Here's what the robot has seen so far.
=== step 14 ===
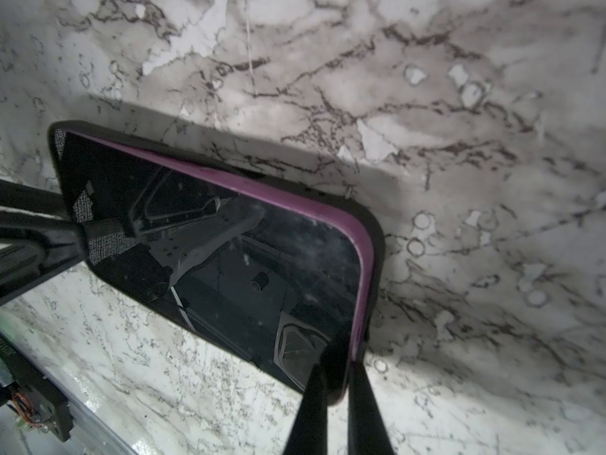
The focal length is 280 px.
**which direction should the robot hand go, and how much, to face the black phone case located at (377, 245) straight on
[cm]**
right by 1.2, up by 4.3

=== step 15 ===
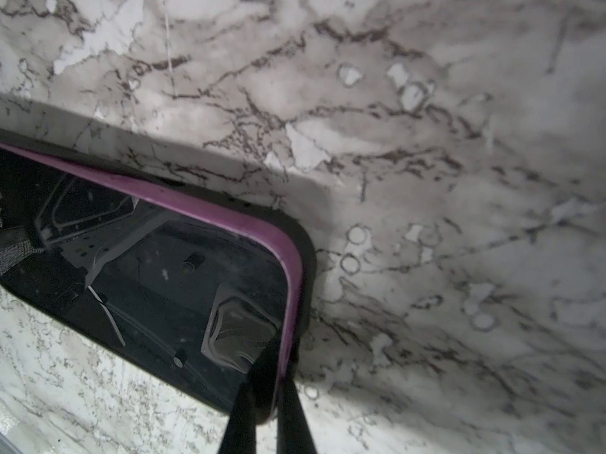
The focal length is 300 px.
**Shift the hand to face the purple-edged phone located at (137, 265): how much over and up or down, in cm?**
left by 4.5, up by 2.7

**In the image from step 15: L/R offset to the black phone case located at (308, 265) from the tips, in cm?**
right by 1.2

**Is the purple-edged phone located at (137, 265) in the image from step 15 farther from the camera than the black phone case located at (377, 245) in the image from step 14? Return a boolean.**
true

